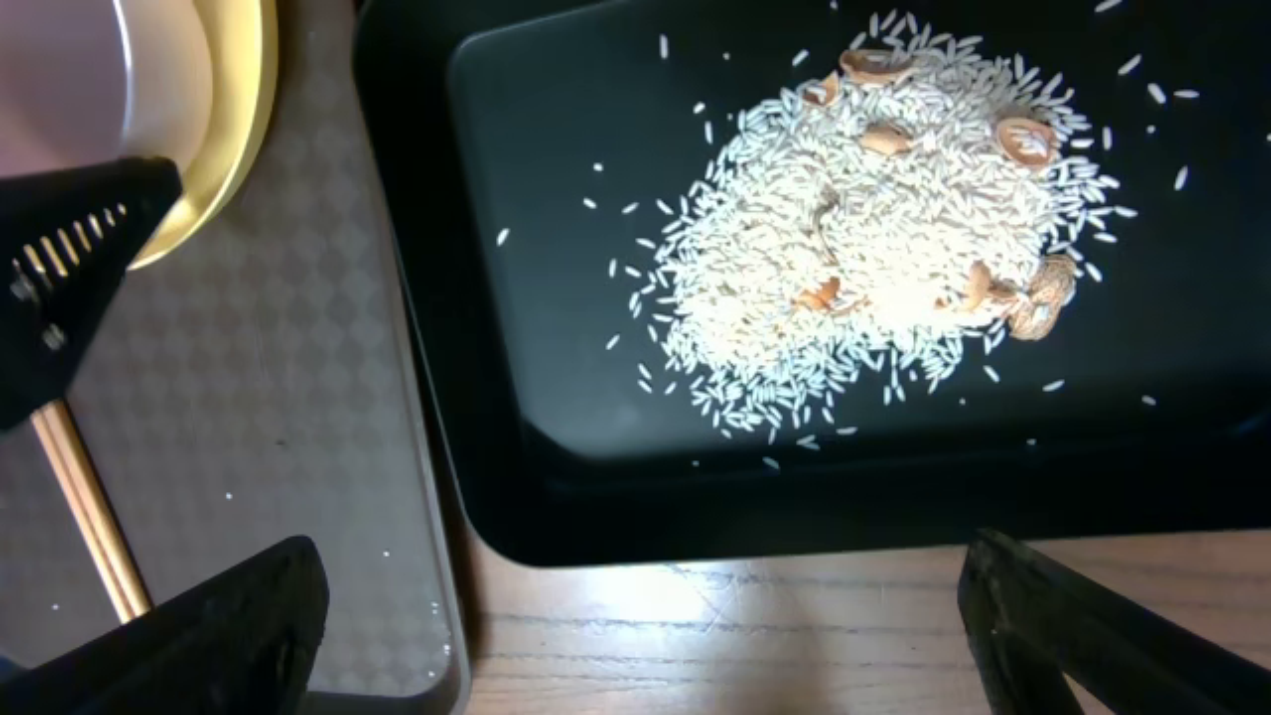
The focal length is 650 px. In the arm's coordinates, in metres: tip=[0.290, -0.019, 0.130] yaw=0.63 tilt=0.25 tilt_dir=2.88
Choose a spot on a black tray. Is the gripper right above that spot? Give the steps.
Black tray: at (519, 92)
Where the gripper would land: (695, 362)
Gap right in the image ≈ -0.061 m
Gap up in the image ≈ 0.091 m
Image right, in the arm's axes = (cos(yaw), sin(yaw)) = (cos(0.63), sin(0.63)) = (0.808, 0.589)
Image up, in the arm's axes = (-sin(yaw), cos(yaw)) = (-0.589, 0.808)
Move = gap right · image right + gap up · image up = -0.061 · (0.808, 0.589) + 0.091 · (-0.589, 0.808) = (-0.103, 0.038) m
Goal = tip + move = (0.290, -0.019) + (-0.103, 0.038) = (0.187, 0.019) m
Distance to move = √((-0.103)² + 0.038²) = 0.110 m
Lined up (within 0.02 m)? 0.110 ≥ 0.02, so no
